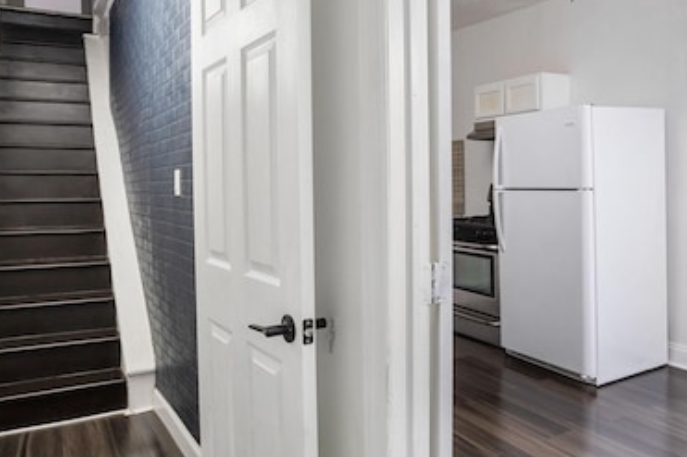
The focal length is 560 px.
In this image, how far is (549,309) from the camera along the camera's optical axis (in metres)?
3.88

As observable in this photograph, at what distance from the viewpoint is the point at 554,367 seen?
153 inches

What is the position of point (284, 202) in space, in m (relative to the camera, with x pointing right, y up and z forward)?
(-0.15, 0.07, 1.37)

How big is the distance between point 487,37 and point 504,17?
261 mm

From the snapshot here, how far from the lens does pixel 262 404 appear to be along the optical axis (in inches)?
62.5

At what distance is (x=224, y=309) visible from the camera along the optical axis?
1.80m

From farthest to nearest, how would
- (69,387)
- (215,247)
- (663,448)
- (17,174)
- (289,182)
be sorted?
1. (17,174)
2. (69,387)
3. (663,448)
4. (215,247)
5. (289,182)

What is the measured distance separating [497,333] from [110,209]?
3.12m

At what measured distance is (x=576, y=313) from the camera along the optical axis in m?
3.66

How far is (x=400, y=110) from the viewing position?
4.31 ft

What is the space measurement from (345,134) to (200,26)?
81cm

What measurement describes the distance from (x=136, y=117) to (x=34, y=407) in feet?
6.27

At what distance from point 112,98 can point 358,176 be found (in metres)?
4.14

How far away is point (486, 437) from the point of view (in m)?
2.96

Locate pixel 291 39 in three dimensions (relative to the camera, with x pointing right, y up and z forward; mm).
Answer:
(-124, 452, 1324)

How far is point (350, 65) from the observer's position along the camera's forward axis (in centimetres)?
140

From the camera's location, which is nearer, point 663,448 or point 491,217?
point 663,448

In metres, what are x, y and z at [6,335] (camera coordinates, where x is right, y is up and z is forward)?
(-2.06, -0.65, 3.45)

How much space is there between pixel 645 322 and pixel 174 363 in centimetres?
306

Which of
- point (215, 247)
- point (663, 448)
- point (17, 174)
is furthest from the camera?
point (17, 174)

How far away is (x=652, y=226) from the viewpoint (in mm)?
3840

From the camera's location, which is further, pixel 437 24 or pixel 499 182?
pixel 499 182

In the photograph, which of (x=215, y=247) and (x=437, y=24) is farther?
(x=215, y=247)
